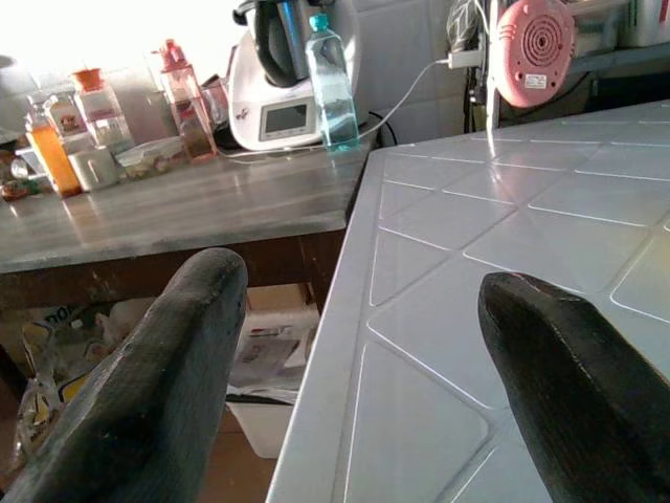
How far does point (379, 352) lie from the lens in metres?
0.248

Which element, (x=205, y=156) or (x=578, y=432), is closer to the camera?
(x=578, y=432)

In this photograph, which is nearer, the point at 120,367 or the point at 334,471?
the point at 120,367

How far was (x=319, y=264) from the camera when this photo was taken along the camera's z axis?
0.530 m

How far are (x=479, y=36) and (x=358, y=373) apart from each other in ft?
2.680

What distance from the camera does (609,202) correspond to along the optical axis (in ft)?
1.222

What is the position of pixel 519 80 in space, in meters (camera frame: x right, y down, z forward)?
(0.272, -0.252, 0.637)

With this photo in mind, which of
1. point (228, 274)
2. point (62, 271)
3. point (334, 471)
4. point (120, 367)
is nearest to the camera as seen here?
point (120, 367)

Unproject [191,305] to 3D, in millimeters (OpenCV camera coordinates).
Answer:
(-25, 10, 73)

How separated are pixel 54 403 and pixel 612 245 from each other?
145.1 centimetres

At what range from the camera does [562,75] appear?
25.80 inches

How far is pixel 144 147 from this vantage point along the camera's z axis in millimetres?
1004

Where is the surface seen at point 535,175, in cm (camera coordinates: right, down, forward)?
(22.2, -8.2, 47.9)

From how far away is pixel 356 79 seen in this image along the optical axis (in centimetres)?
84.9

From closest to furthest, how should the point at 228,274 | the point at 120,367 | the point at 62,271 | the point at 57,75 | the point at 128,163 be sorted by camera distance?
the point at 120,367 → the point at 228,274 → the point at 62,271 → the point at 128,163 → the point at 57,75

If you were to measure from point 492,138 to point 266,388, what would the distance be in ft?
2.240

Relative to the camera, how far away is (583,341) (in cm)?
6.9

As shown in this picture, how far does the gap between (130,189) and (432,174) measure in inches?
25.70

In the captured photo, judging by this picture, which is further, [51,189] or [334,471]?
[51,189]

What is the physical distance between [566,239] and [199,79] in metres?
1.041

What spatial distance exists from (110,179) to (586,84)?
1080 millimetres

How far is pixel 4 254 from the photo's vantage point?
63.5cm

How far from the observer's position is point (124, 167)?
0.948 metres
